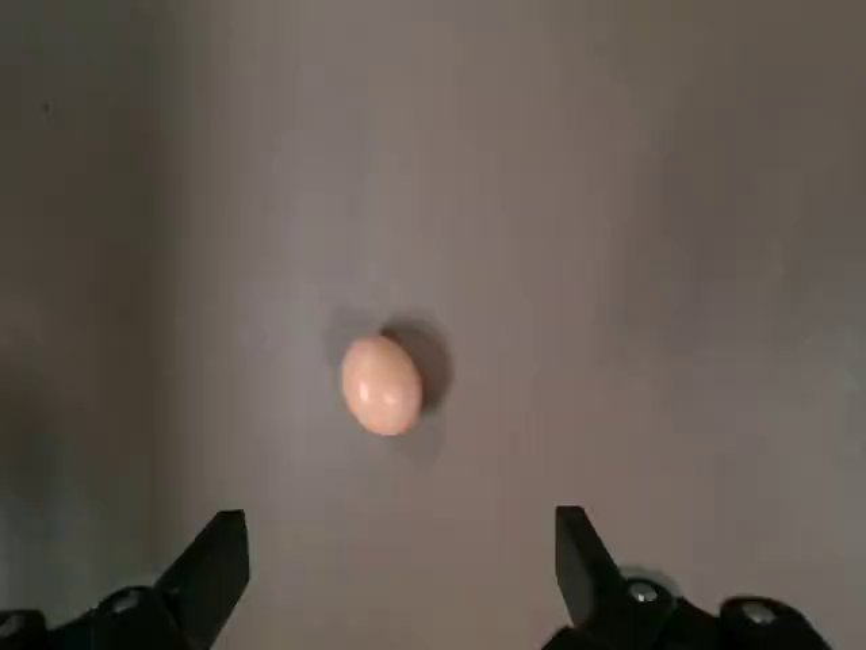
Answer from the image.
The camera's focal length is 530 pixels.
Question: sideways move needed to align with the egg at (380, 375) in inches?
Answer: 0.8 in left.

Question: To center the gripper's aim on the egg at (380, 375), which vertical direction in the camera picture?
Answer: Up.

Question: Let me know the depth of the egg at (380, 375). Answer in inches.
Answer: 11.0 in.

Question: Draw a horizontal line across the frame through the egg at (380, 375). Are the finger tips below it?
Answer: Yes.

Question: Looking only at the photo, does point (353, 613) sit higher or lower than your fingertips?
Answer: Lower.

